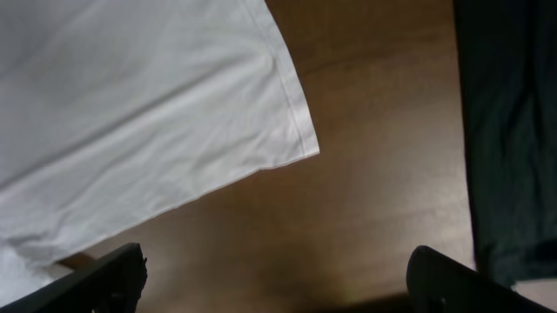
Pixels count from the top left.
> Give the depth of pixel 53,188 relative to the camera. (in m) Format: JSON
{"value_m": 0.386}
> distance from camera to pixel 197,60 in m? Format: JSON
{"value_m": 0.327}
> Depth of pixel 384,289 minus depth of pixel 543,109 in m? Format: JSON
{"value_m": 0.078}
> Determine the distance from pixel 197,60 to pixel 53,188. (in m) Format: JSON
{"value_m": 0.273}
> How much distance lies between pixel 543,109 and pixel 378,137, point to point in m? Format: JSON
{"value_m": 0.173}
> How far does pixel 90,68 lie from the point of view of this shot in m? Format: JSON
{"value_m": 0.341}
